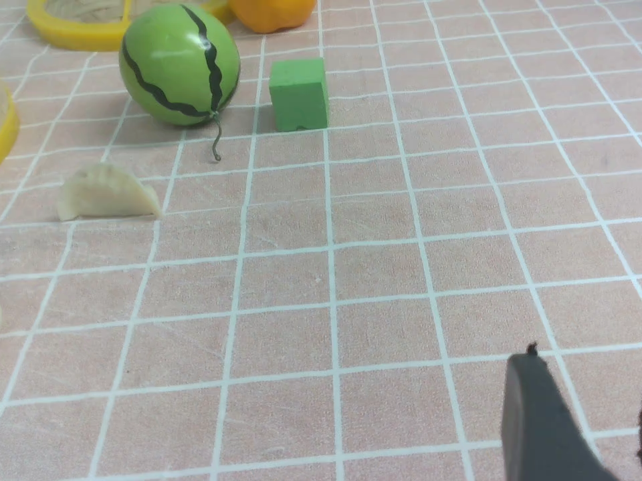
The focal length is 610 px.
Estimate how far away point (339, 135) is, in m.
0.408
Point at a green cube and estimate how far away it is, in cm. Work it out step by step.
Location: (296, 84)
Endpoints: (295, 59), (302, 129)
Apparent size = √((302 - 295)² + (129 - 59)²) = 70 px
True size ≈ 4.7 cm
Distance = focal length · true size / apparent size = 610 · 4.7 / 70 = 41.0 cm
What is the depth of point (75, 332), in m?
0.295
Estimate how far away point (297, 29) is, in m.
0.533
